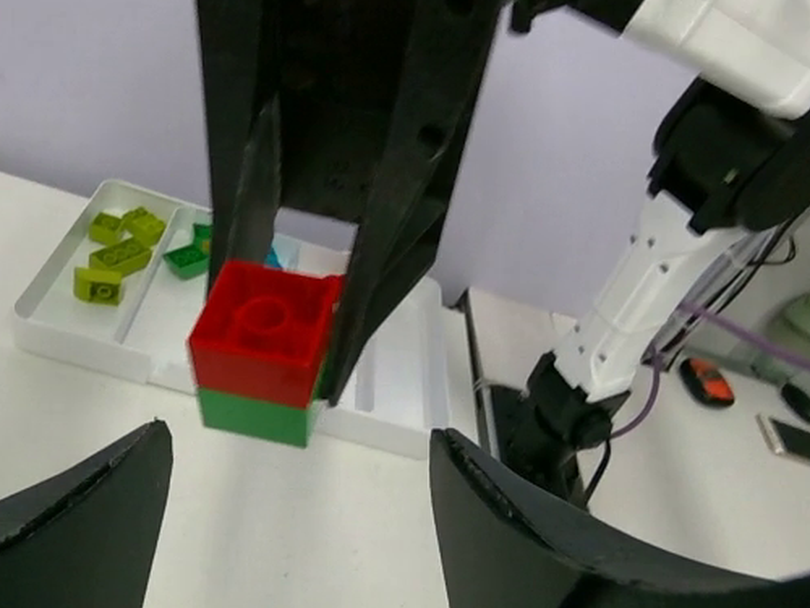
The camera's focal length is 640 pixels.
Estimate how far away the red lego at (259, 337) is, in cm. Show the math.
Real size ≈ 3.6 cm
Edge pixels: (246, 397), (274, 269)
Size in pixels = √((274 - 246)² + (397 - 269)²) = 131 px
Distance = focal length · real size / size in pixels = 640 · 3.6 / 131 = 17.6 cm
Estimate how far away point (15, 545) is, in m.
0.078
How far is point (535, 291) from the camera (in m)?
0.902
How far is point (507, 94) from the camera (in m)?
0.715
